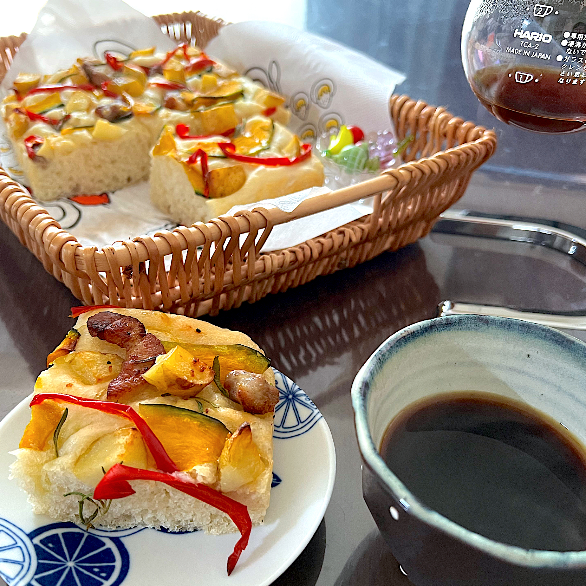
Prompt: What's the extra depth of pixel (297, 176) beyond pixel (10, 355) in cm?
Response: 9.9 centimeters

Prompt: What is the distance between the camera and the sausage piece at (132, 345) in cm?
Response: 32.7 centimeters

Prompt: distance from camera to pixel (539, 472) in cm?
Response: 28.4 centimeters

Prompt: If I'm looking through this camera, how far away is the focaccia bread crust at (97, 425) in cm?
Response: 30.4 centimeters

